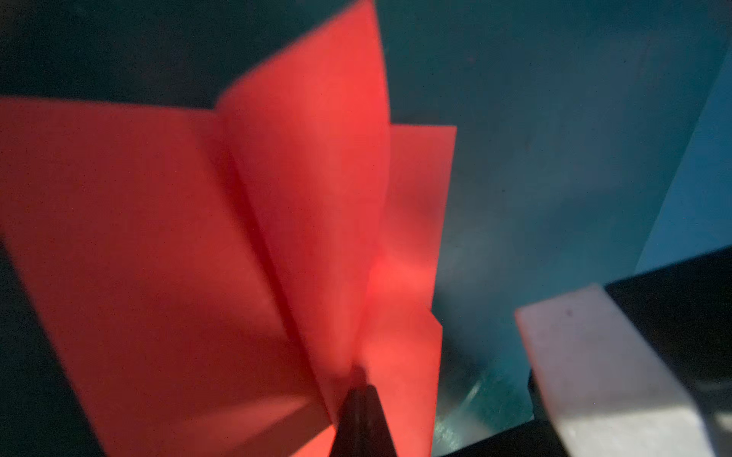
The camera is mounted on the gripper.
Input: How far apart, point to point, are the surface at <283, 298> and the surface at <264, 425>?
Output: approx. 0.038 m
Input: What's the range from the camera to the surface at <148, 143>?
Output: approx. 0.044 m
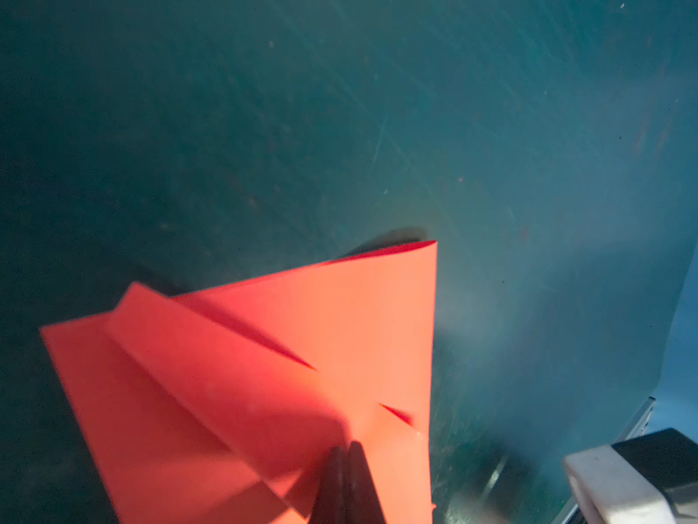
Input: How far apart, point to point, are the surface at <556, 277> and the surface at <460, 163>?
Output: approx. 0.105 m
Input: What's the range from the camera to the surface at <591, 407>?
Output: approx. 0.264 m
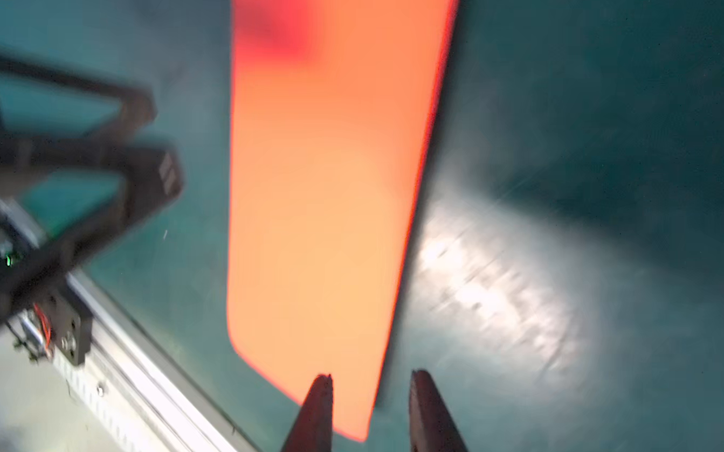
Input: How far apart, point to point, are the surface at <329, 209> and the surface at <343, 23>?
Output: approx. 0.075 m
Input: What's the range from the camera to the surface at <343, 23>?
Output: approx. 0.137 m
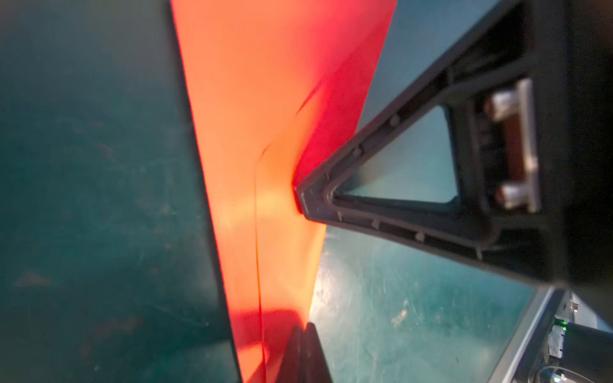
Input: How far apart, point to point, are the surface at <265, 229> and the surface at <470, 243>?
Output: approx. 0.069 m
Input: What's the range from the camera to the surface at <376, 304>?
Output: approx. 0.124 m
